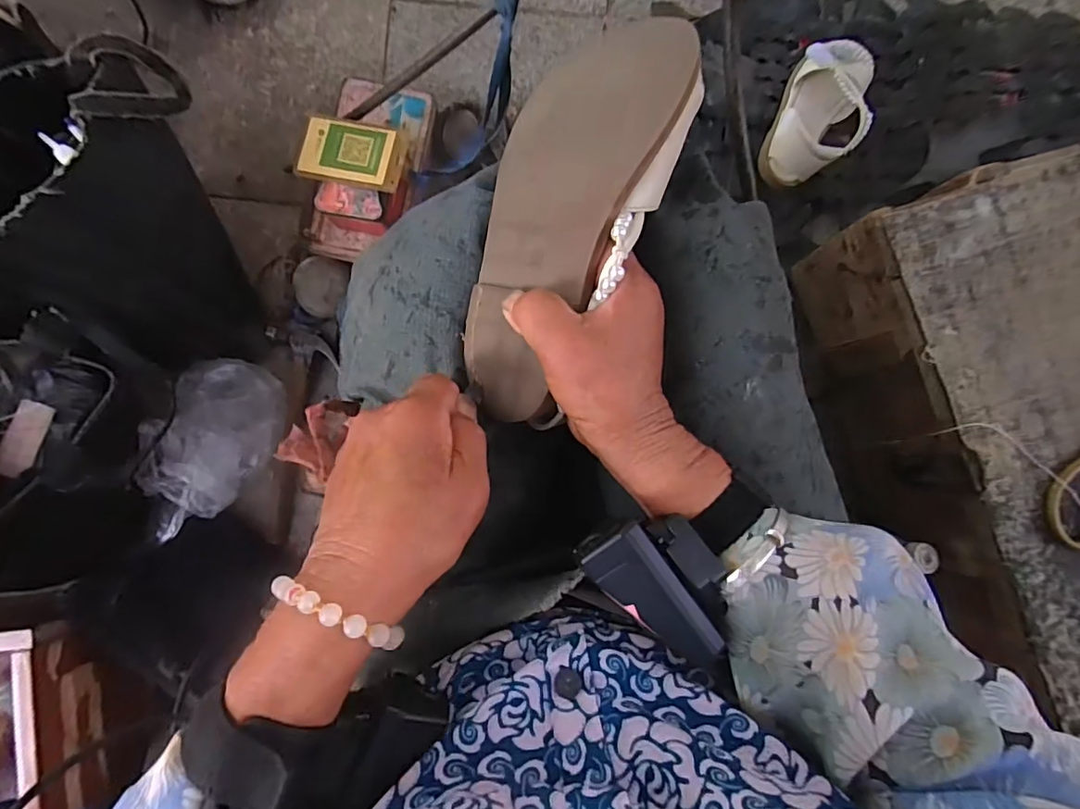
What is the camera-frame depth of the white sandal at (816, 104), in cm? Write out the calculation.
Opposite edges: (849, 39), (789, 187)
Real size across the line of sight ≈ 19.2 cm
Apparent size = sqrt((849 - 789)^2 + (187 - 39)^2) = 160 px
Focal length ≈ 540 px
Depth = focal length * real size / apparent size = 540 * 19.2 / 160 = 64.8 cm
